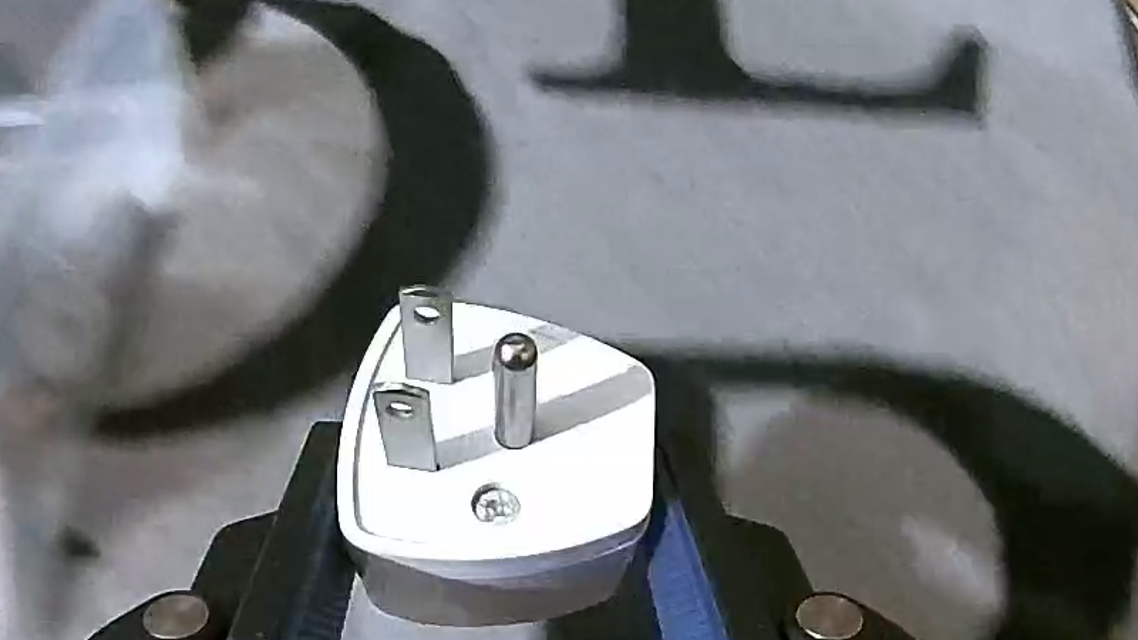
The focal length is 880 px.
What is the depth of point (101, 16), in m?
0.225
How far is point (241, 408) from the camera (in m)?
0.223
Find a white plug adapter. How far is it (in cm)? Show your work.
Position in the image: (504, 499)
Endpoints: (342, 434), (649, 514)
Apparent size = √((649 − 342)² + (514 − 434)²) = 317 px
Actual size ≈ 3.9 cm
Depth = focal length × actual size ÷ apparent size = 880 × 3.9 ÷ 317 = 10.8 cm
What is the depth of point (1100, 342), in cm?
21.0
